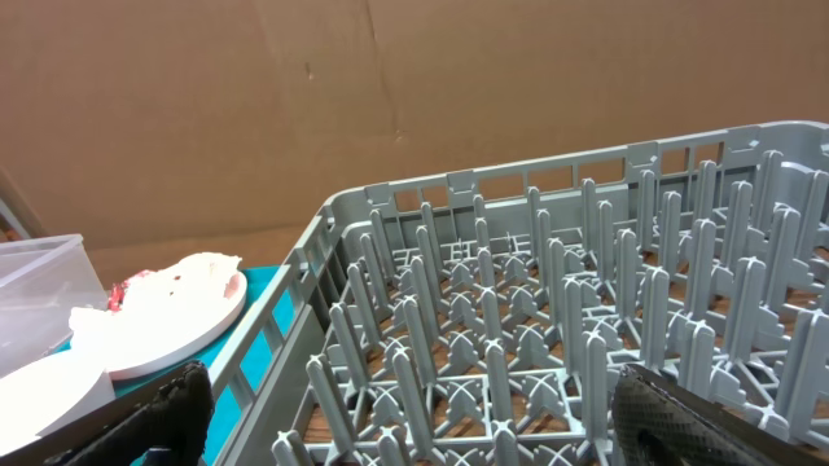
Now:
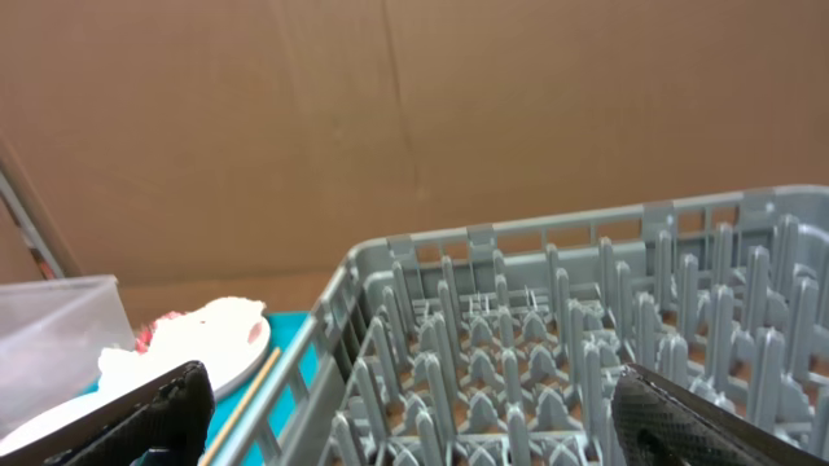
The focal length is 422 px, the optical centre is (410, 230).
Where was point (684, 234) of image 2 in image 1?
[667, 175]
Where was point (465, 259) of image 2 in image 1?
[446, 206]
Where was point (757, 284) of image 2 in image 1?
[738, 218]
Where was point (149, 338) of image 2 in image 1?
[121, 296]
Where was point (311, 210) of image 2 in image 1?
[286, 161]
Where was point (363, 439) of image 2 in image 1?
[342, 384]
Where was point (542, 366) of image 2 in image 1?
[523, 307]
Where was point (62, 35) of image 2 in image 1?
out of view
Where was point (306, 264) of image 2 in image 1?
[284, 219]
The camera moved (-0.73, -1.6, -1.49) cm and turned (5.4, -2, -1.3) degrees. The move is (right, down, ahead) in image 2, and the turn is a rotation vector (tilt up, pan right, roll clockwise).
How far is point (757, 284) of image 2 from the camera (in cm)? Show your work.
Same point in image 1: (738, 218)
Lens distortion: small
With the camera's turn undone = (738, 218) rotated by (-5.4, 2, 1.3) degrees = (763, 266)
Parallax in y = 266 − 284 = -18 px
Pixels from centre = 266 − 230 = 36 px
Depth = (focal length × move down − pixels from centre × move ahead) / parallax = (422 × (-1.6) − 36 × (-1.49)) / (-18) = (-675.2 − (-53.64)) / (-18) = -621.56 / (-18) = 34.5 cm
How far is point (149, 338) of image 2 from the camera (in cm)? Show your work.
Same point in image 1: (121, 296)
Lens distortion: small
With the camera's turn undone = (121, 296) rotated by (-5.4, 2, 1.3) degrees = (135, 329)
Parallax in x = 135 − 149 = -14 px
Pixels from centre = 135 − 410 = -275 px
Depth = (focal length × move right − pixels from centre × move ahead) / parallax = (422 × (-0.73) − (-275) × (-1.49)) / (-14) = (-308.06 − 409.75) / (-14) = -717.81 / (-14) = 51.3 cm
